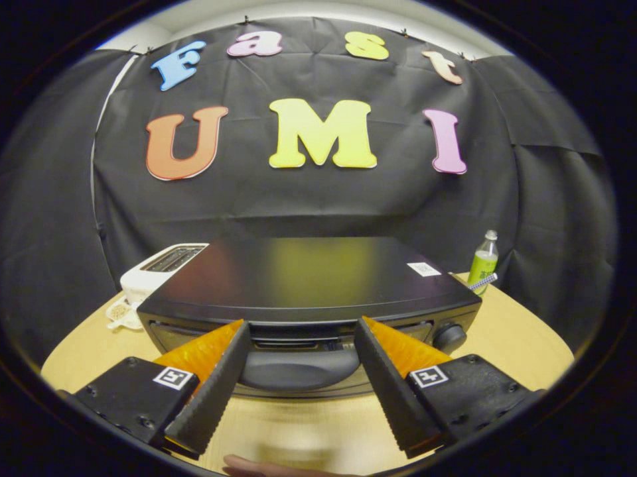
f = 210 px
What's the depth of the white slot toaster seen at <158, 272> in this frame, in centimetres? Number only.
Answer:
25.5
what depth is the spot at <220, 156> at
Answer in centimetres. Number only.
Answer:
57.5
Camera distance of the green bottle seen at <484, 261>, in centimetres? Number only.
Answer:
36.2
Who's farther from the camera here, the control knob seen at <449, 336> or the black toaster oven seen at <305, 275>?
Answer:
black toaster oven
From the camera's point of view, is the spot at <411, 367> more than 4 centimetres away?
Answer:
Yes
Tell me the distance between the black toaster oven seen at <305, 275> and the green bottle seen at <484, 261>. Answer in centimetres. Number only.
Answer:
40.9
